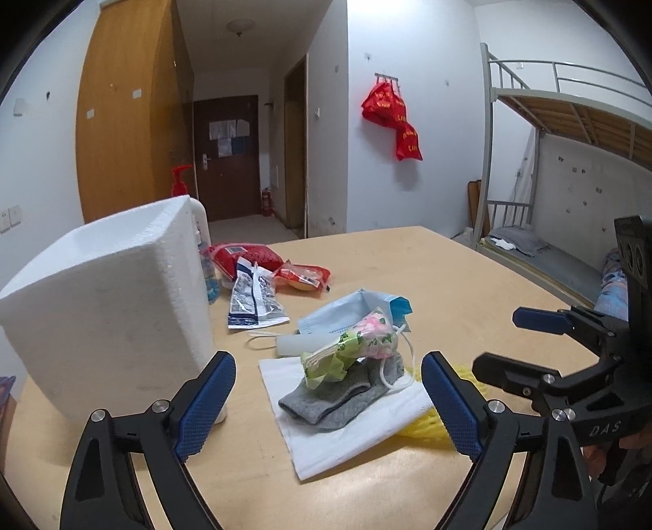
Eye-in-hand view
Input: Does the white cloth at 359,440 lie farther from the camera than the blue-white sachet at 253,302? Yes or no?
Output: No
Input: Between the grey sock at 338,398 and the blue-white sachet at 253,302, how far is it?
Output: Approx. 7.1 inches
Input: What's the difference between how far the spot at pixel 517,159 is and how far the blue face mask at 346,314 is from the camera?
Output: Approx. 53.1 inches
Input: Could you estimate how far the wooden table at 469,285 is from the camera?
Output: Approx. 15.2 inches
